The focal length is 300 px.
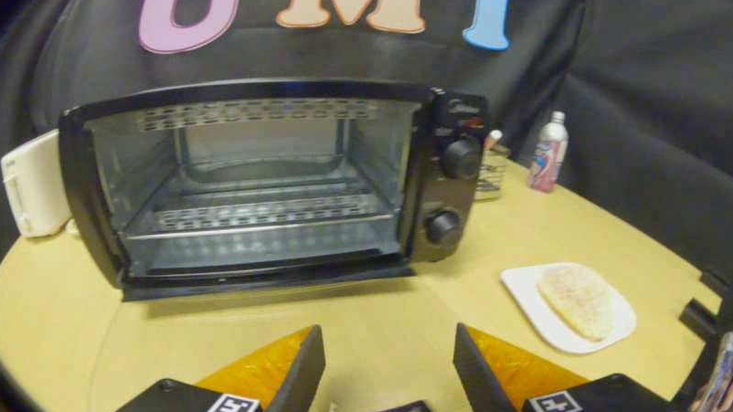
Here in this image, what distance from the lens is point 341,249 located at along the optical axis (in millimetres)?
270

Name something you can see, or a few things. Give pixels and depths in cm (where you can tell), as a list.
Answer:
- round wooden table (51,313)
- pink-and-white bottle (549,152): 53.2 cm
- small glass jar (492,168)
- black toaster oven (261,184)
- white appliance (28,184)
- white plate (531,297): 25.4 cm

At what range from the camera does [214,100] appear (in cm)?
15.5

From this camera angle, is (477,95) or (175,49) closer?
(477,95)

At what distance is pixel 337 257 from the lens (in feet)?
0.840

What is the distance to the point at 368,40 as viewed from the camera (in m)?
0.602

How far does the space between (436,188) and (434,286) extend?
0.114 m

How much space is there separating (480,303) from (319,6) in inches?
28.10

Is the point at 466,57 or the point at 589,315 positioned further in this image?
the point at 466,57

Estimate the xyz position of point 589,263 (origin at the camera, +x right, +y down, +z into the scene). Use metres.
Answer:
(0.306, 0.090, 0.322)

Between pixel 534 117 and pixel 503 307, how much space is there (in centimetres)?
85.9

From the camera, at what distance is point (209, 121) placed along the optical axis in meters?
0.165

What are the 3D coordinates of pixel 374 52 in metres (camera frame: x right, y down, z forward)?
(0.010, -0.416, 0.623)

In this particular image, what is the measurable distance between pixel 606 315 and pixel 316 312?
291 mm

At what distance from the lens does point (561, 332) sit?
20.4 centimetres

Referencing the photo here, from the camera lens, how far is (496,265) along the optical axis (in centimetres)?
32.3

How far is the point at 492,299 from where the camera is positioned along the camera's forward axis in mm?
264

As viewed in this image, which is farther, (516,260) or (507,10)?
(507,10)
